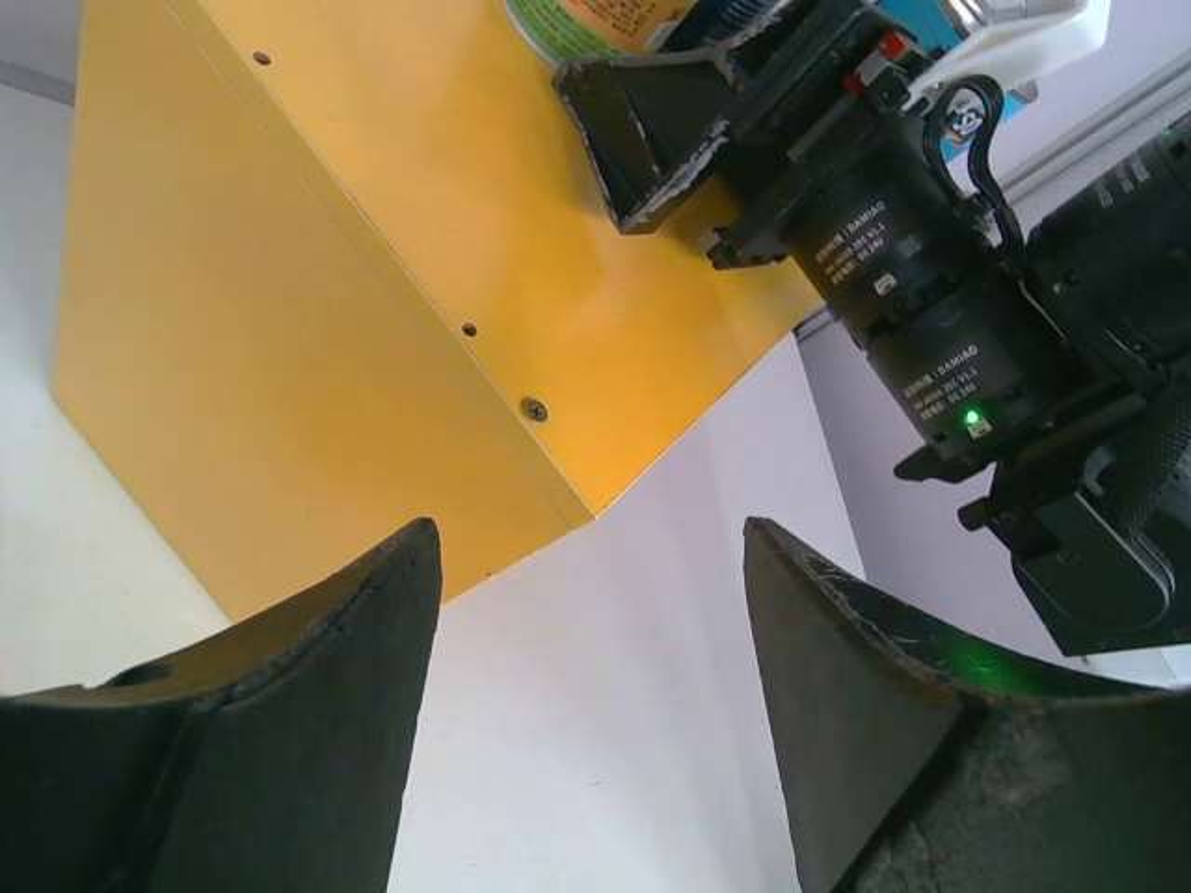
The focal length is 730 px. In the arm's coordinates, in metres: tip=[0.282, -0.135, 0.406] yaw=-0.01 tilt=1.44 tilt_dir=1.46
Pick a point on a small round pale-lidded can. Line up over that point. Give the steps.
Small round pale-lidded can: pixel (564, 28)
Going straight down, the gripper lands at: (212, 758)
Error right in the picture: about 0.010 m
Error up in the picture: about 0.242 m
Picture right, in the arm's axes = (cos(yaw), sin(yaw)) = (cos(-0.01), sin(-0.01)) = (1.000, -0.010)
Picture up, in the arm's axes = (-sin(yaw), cos(yaw)) = (0.010, 1.000)
Move = error right * picture right + error up * picture up = 0.010 * (1.000, -0.010) + 0.242 * (0.010, 1.000) = (0.012, 0.242) m
New position = tip + move = (0.282, -0.135) + (0.012, 0.242) = (0.294, 0.107) m
Distance to move = sqrt(0.012^2 + 0.242^2) = 0.242 m
Already lined up (within 0.02 m)? 0.242 >= 0.02, so no
